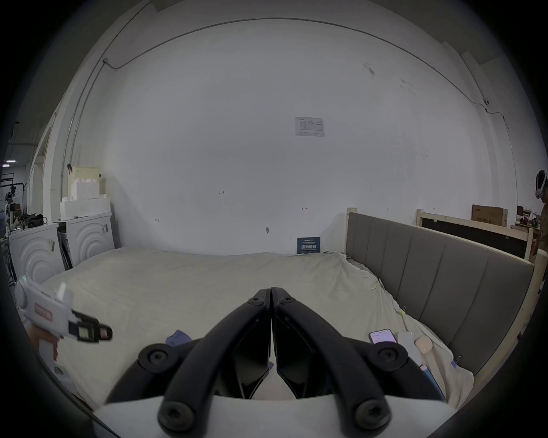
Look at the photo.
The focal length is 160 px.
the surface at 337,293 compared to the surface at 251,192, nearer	the surface at 337,293
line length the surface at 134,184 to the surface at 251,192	46.5 inches
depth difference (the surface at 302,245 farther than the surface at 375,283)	23.9 inches
